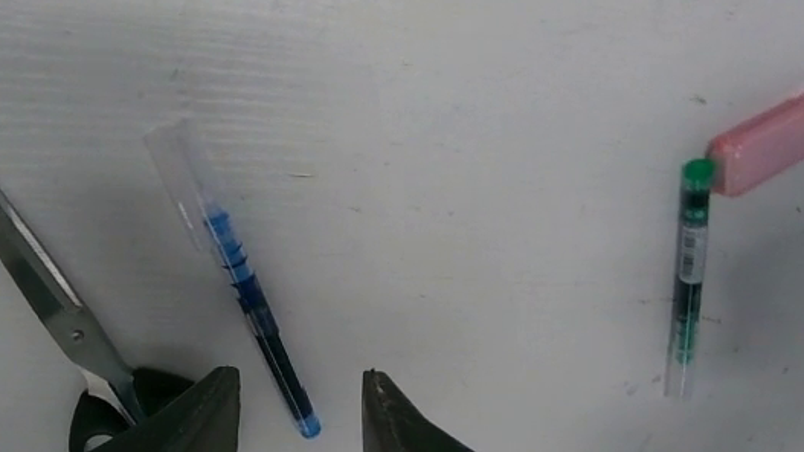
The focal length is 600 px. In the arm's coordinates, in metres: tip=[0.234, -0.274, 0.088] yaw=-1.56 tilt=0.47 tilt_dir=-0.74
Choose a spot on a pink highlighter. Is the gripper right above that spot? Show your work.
Pink highlighter: pixel (749, 154)
Spot straight below the gripper: (238, 263)
Gap right in the image ≈ 0.208 m
Gap up in the image ≈ 0.022 m
Image right, in the arm's axes = (cos(yaw), sin(yaw)) = (cos(-1.56), sin(-1.56)) = (0.011, -1.000)
Image up, in the arm's axes = (-sin(yaw), cos(yaw)) = (1.000, 0.011)
Move = gap right · image right + gap up · image up = 0.208 · (0.011, -1.000) + 0.022 · (1.000, 0.011) = (0.024, -0.208) m
Target = tip + move = (0.234, -0.274) + (0.024, -0.208) = (0.258, -0.482) m
Distance to move = √(0.024² + (-0.208)²) = 0.209 m
Lined up (within 0.02 m)? 0.209 ≥ 0.02, so no
